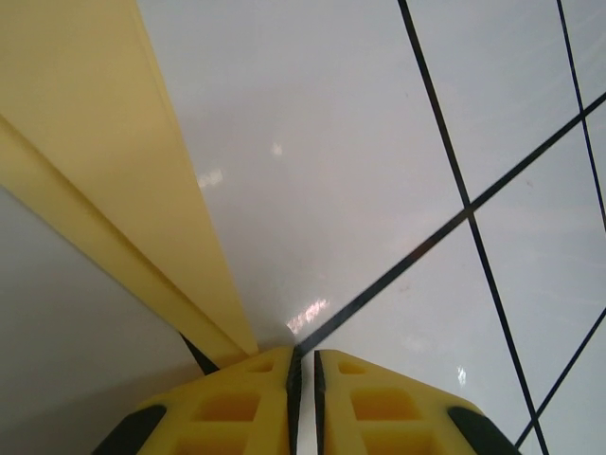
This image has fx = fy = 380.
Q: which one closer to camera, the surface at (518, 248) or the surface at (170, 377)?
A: surface at (170, 377)
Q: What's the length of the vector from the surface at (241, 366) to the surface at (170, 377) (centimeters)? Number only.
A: 1.6
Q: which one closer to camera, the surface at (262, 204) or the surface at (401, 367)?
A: surface at (262, 204)
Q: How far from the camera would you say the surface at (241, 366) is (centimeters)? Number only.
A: 8.0
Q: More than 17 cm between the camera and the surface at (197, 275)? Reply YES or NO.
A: NO
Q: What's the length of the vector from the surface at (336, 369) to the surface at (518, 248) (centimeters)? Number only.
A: 11.0
